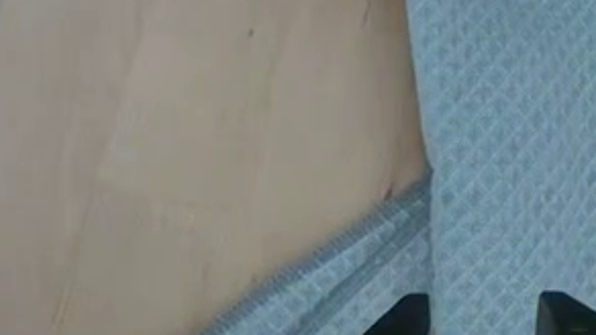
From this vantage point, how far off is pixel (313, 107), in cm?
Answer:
24
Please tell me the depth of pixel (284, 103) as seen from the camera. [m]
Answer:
0.24
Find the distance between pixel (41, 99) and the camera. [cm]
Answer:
24
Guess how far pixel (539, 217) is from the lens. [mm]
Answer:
213
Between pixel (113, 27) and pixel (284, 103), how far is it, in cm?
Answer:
6
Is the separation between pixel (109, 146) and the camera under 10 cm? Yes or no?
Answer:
No.
